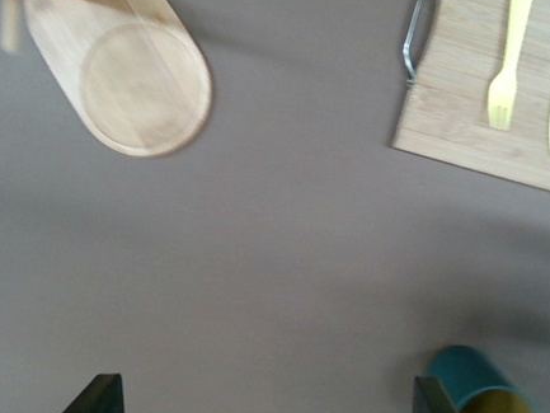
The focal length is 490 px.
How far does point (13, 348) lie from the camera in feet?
1.802

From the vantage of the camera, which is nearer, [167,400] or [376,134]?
[376,134]

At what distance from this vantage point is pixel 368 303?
529 millimetres

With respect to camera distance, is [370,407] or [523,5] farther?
[370,407]

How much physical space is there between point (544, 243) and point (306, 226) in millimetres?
257

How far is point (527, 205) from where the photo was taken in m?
0.509

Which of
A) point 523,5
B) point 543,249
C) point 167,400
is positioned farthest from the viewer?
point 167,400

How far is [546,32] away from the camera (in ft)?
1.538

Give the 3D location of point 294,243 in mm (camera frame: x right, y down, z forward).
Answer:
(21, 39, 523)

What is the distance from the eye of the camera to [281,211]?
0.519 metres

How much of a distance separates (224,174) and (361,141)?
0.146 metres

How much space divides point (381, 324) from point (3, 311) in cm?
41.3

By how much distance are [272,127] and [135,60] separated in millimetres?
150

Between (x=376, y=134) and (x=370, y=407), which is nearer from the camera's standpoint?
(x=376, y=134)

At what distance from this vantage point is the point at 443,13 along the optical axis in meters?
0.470

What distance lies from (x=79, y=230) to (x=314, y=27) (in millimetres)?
322

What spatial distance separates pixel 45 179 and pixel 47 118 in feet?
0.206

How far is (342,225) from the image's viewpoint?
0.519m

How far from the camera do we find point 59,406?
1.828ft

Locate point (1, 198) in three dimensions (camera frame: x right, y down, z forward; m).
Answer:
(-0.286, -0.008, 0.527)

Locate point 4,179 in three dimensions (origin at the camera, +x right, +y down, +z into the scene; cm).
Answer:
(-28.1, -2.8, 52.5)

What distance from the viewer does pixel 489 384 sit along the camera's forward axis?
448 mm

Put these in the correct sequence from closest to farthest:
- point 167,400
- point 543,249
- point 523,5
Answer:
point 523,5, point 543,249, point 167,400
